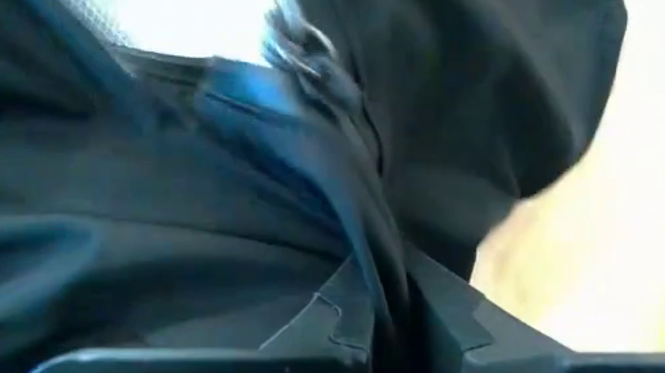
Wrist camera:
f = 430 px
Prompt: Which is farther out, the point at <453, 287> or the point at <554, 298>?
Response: point at <554, 298>

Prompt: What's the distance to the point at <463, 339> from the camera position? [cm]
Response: 6.0

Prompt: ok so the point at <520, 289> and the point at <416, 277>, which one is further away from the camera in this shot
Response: point at <520, 289>

